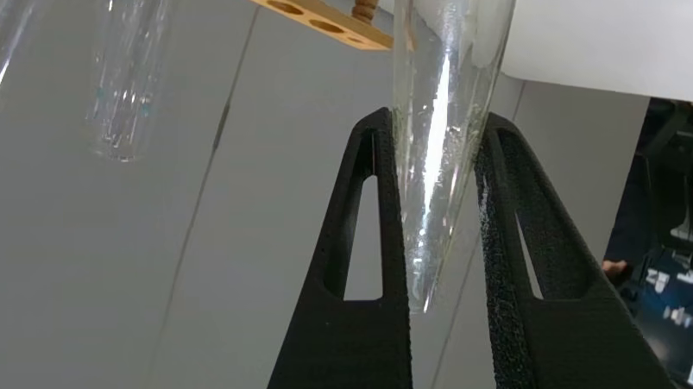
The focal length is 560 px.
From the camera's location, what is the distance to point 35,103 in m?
0.454

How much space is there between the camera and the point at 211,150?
55.0cm

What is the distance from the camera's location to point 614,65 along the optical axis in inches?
20.98

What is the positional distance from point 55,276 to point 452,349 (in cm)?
52.9

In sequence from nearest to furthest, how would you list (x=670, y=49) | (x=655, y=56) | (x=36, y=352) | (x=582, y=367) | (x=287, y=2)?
1. (x=582, y=367)
2. (x=287, y=2)
3. (x=670, y=49)
4. (x=655, y=56)
5. (x=36, y=352)

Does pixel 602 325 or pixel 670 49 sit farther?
pixel 670 49

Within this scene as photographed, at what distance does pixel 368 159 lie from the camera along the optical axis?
12.1 centimetres

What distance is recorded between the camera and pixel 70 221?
497mm

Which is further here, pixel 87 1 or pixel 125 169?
pixel 125 169

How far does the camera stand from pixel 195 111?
53.1 cm

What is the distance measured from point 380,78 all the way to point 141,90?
1.569 feet

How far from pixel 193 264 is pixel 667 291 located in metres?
3.471

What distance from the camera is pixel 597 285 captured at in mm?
81

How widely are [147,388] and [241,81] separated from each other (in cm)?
31.6

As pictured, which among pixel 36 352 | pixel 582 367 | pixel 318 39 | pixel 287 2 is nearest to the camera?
pixel 582 367

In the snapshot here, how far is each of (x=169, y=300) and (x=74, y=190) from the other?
0.473ft

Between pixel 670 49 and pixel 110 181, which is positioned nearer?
pixel 670 49

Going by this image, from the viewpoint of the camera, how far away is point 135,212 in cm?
52.6

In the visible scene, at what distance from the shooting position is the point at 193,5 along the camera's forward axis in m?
0.503

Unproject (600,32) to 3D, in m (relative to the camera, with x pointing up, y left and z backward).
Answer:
(0.137, -0.215, -0.446)

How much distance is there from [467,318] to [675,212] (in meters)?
2.350

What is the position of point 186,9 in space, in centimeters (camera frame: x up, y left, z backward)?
(16.8, 14.3, -50.1)

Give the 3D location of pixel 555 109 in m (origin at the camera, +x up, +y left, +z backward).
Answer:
(0.133, -0.326, -0.836)
